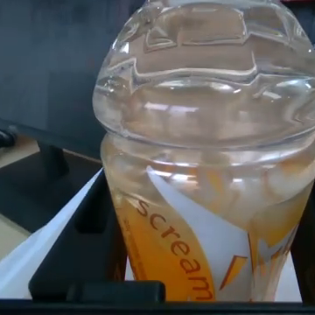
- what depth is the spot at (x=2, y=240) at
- Approx. 0.387 m.
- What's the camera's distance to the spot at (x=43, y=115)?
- Approx. 0.360 m.
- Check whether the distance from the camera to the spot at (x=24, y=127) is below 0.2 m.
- No.
